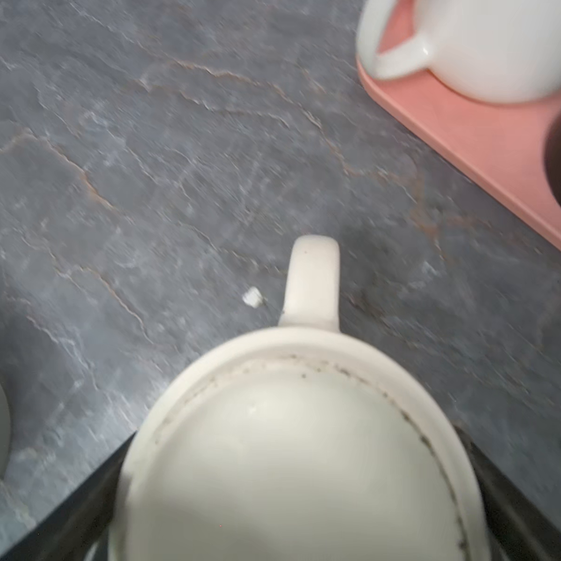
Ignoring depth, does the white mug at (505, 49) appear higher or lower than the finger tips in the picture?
higher

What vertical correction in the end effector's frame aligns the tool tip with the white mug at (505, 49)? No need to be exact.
4 in up

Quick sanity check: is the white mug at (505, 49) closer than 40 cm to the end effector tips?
yes

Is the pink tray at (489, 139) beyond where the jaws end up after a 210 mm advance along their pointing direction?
no

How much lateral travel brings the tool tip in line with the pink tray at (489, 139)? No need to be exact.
4 in to the right

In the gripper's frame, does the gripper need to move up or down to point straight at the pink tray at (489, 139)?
up

